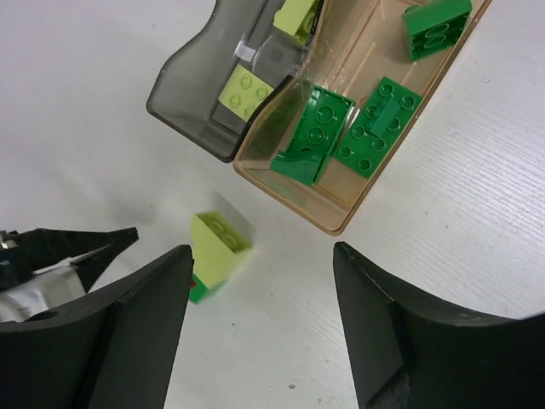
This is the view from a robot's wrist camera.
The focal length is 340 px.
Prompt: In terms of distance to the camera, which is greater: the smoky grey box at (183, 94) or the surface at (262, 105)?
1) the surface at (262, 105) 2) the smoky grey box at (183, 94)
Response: 2) the smoky grey box at (183, 94)

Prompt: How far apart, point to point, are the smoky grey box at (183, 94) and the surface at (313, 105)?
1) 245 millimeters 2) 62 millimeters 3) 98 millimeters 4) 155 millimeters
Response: 3) 98 millimeters

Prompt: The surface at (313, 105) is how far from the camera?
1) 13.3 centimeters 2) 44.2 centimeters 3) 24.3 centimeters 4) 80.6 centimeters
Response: 3) 24.3 centimeters

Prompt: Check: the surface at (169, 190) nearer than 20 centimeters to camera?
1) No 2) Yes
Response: 1) No

